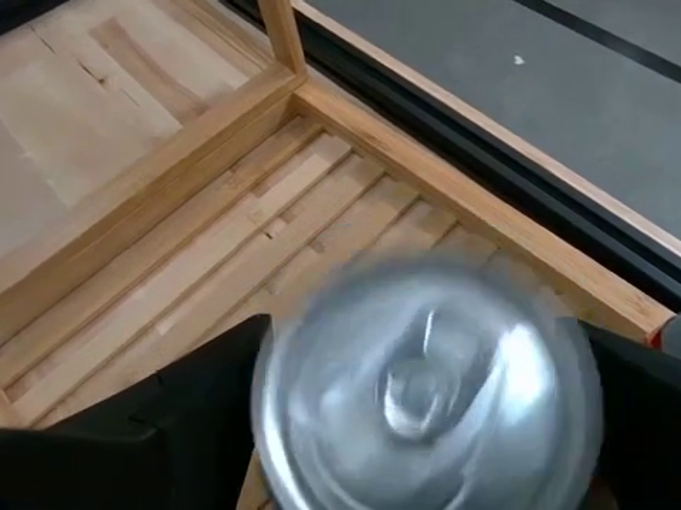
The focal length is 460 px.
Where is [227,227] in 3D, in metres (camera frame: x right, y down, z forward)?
(-0.060, -0.015, 0.255)

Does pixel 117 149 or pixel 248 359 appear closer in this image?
pixel 248 359

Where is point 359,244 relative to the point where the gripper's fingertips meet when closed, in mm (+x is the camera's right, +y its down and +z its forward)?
(-10, -24, 132)

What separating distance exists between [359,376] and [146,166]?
9.01 inches

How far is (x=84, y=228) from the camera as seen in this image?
10.04 inches

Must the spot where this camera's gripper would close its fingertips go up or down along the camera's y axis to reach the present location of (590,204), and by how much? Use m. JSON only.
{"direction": "up", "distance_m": 0.044}

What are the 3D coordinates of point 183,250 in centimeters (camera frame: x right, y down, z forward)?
(-8.3, -0.3, 25.3)

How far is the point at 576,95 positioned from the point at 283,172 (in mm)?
1325

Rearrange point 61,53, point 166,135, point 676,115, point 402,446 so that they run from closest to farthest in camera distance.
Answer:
point 402,446 → point 166,135 → point 61,53 → point 676,115

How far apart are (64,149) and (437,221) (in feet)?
0.762

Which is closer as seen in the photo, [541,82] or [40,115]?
[40,115]

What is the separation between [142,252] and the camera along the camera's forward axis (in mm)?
255

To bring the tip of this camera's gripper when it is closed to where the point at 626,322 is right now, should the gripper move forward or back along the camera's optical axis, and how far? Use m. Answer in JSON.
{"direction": "forward", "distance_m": 0.086}

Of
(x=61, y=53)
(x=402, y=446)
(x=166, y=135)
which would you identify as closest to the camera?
(x=402, y=446)

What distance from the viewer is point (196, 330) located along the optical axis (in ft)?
0.759

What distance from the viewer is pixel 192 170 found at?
10.69 inches

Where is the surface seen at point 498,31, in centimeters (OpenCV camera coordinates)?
(51.6, -72.7, 144.7)

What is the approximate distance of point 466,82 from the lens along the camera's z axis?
136.5cm

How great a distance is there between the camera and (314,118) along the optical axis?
281mm

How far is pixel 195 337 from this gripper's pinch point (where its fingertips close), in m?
0.153

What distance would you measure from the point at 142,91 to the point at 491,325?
12.05 inches

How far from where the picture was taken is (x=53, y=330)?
24.1 centimetres

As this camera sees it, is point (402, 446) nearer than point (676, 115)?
Yes

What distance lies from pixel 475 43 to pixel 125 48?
4.470 feet

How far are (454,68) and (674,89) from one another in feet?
2.120

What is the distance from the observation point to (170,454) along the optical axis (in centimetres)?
6.3

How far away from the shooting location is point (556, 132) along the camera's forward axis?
48.97 inches
